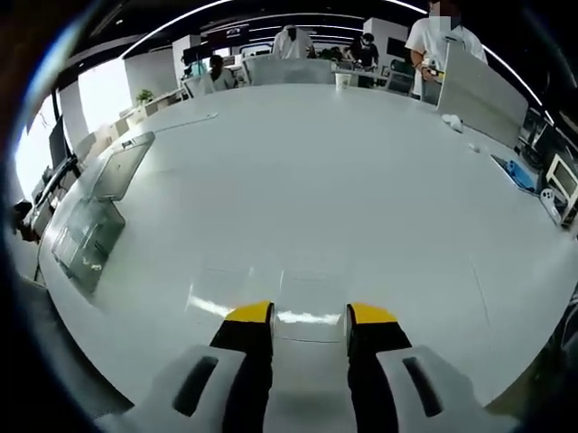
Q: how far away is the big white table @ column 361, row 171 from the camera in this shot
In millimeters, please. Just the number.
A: 236
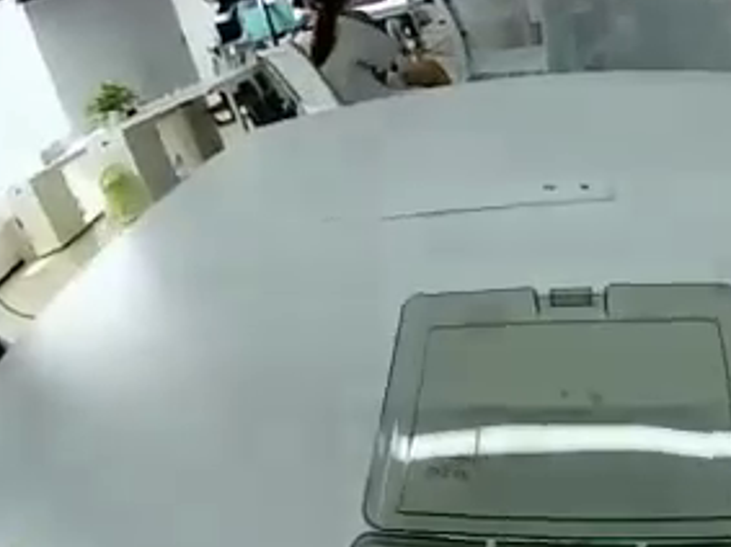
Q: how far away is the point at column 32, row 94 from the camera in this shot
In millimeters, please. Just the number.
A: 4290
